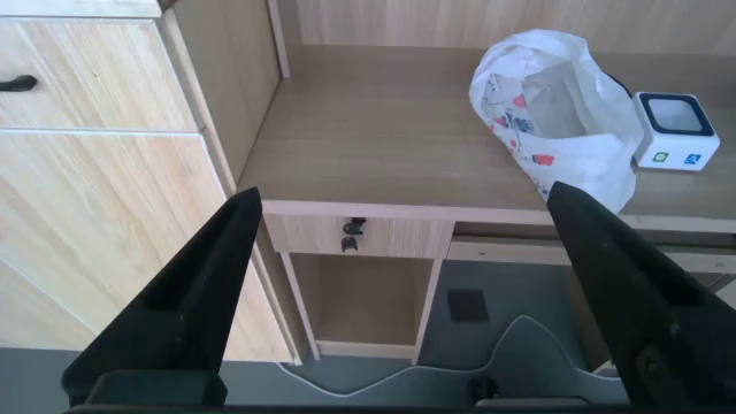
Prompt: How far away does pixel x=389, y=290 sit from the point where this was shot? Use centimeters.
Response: Its depth is about 103.6 centimeters.

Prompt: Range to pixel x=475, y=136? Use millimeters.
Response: The depth is 613 millimeters.

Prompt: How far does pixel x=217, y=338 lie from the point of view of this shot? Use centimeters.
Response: 9.7 centimeters from the camera.

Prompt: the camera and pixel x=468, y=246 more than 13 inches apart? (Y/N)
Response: Y

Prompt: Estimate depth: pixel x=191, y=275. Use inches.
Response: Around 3.5 inches.

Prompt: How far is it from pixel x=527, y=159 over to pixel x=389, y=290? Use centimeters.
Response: About 62.5 centimeters, straight-line.

